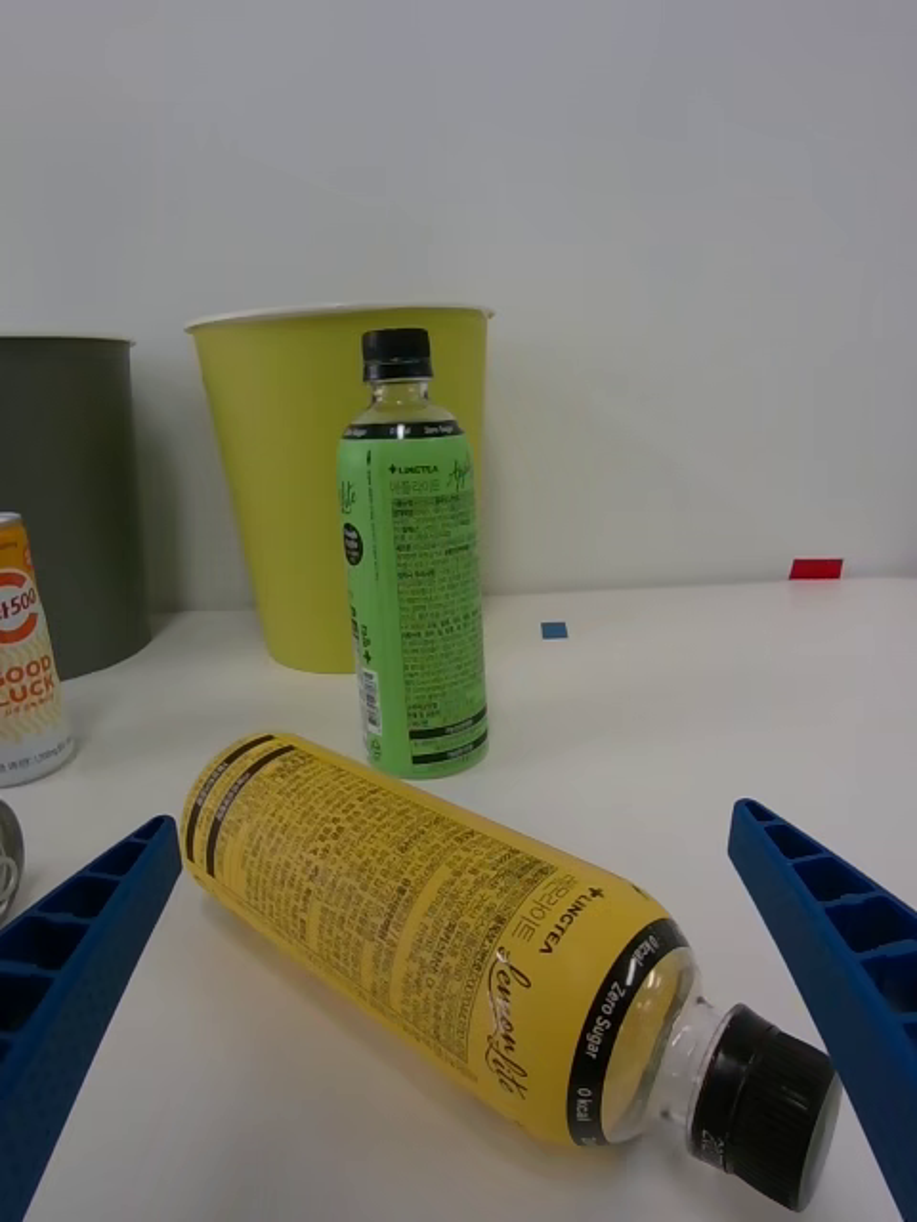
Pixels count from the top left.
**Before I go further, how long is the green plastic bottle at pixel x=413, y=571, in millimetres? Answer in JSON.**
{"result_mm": 206}

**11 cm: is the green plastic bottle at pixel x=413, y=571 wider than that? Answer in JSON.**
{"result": false}

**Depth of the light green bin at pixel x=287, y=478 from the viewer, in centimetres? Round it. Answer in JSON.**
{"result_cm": 46}

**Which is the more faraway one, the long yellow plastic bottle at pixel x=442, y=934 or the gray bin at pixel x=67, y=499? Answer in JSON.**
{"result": "gray bin"}

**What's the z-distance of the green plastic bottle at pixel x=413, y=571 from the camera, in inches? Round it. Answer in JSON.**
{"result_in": 13}

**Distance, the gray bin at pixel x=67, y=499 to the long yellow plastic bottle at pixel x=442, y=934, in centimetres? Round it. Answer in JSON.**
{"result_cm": 44}

